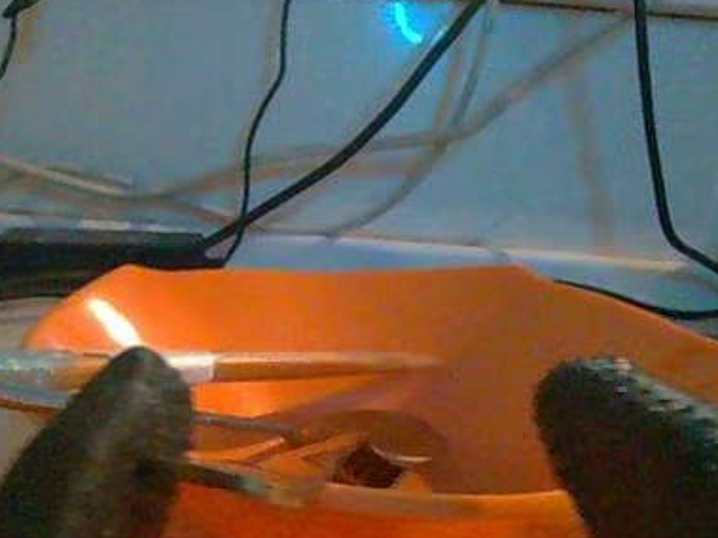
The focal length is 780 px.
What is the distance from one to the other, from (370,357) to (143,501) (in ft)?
0.577

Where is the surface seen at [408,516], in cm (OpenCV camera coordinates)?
(0.7, 3.8, 11.3)

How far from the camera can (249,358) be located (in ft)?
0.643

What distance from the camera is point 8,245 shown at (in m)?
0.452

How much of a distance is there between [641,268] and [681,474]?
498 millimetres

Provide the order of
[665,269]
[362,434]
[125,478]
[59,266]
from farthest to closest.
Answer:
[665,269] → [59,266] → [362,434] → [125,478]

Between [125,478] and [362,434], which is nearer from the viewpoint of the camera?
[125,478]

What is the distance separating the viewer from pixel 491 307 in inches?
11.21

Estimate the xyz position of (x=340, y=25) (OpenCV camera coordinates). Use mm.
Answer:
(-12, -150, 493)

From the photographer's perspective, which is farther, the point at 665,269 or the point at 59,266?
the point at 665,269

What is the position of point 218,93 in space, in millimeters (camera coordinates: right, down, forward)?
(-90, -112, 501)

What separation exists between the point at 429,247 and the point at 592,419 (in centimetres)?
45.1

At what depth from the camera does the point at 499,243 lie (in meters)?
0.550

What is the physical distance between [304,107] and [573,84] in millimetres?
175

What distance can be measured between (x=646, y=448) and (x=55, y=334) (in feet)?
0.561

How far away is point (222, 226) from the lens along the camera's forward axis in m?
0.521

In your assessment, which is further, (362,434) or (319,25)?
(319,25)

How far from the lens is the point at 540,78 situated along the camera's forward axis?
51.3 centimetres

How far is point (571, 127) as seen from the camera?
0.524m

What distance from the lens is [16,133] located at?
1.659 feet

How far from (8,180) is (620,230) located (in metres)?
0.421

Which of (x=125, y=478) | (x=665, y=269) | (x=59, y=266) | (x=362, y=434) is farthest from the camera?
(x=665, y=269)

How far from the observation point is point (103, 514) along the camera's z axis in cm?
6.9
